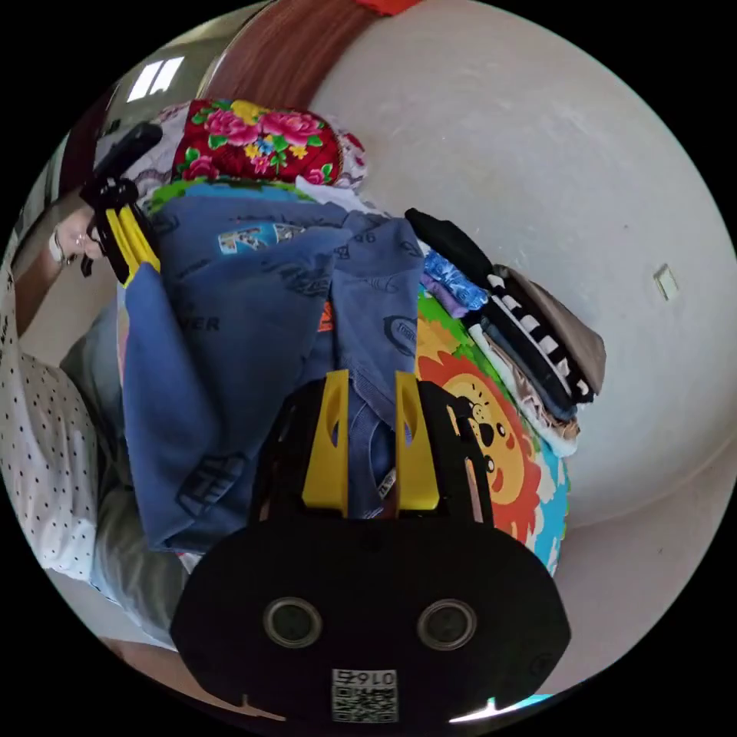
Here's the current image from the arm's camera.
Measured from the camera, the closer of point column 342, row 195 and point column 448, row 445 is point column 448, row 445.
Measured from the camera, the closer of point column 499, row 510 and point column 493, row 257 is point column 499, row 510.
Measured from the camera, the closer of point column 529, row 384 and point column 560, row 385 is point column 560, row 385.
